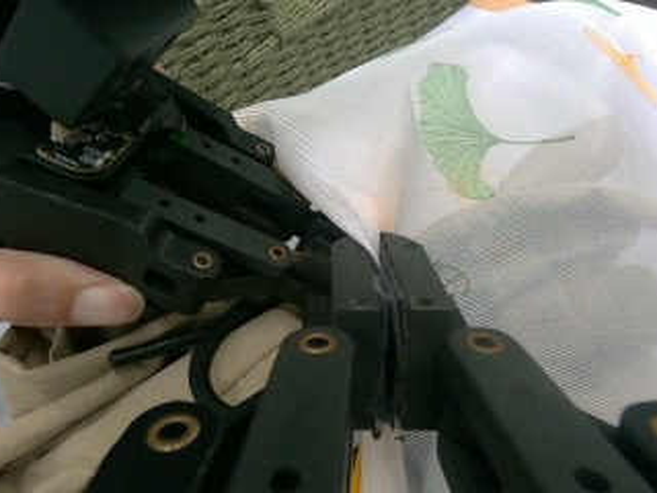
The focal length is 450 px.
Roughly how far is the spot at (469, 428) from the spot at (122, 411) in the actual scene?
~12.4 centimetres.
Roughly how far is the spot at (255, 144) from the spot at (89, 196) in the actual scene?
~5.6 centimetres.
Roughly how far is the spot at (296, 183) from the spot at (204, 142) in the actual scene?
~3.2 centimetres.
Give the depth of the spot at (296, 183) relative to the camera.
~15.0 centimetres.
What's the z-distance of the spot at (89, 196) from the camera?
~11.3 centimetres.
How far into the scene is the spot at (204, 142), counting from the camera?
~14.3 centimetres.
